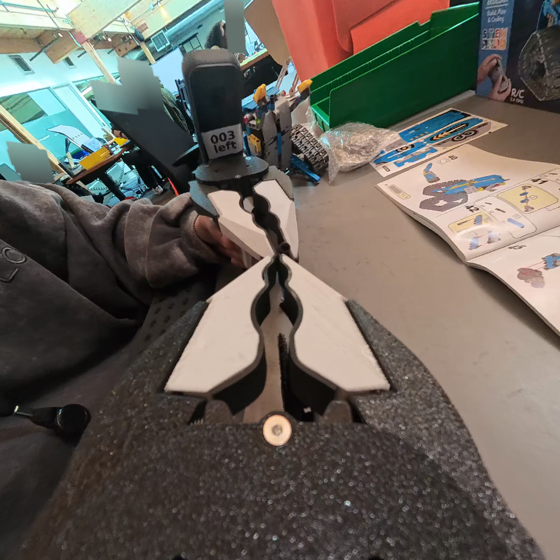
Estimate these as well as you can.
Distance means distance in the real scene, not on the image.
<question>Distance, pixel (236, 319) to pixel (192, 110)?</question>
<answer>20.7 centimetres</answer>
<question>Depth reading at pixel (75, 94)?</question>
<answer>481.1 centimetres</answer>
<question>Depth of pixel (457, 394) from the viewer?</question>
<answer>15.9 centimetres</answer>
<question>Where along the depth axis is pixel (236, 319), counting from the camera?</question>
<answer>8.6 centimetres</answer>
